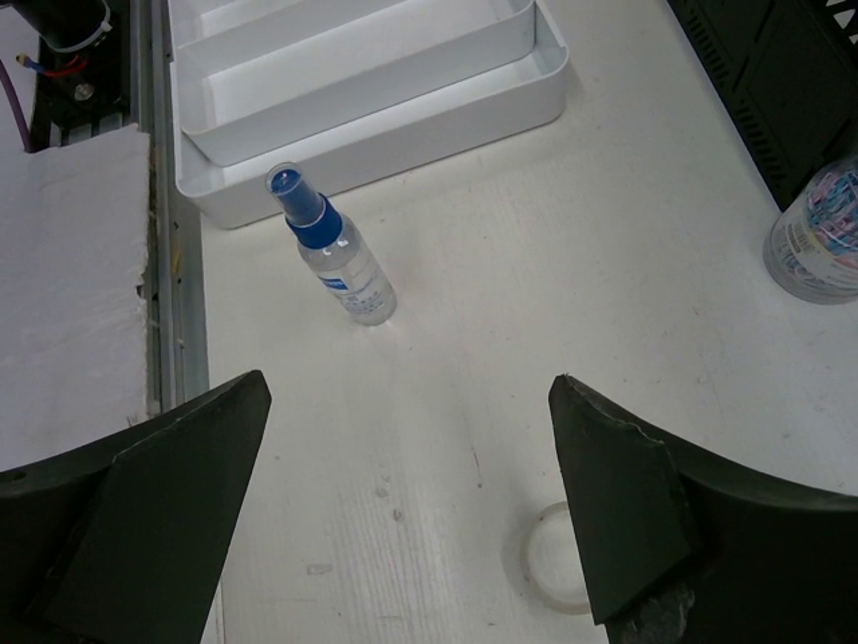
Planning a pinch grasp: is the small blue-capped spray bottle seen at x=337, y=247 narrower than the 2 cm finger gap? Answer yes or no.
No.
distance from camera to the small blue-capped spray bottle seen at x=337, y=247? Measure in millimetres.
253 mm.
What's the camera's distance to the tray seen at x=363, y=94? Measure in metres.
0.372 m.
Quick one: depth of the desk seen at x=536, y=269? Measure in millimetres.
324 mm.
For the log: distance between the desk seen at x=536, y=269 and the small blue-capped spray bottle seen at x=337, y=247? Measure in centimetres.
13.2 cm.
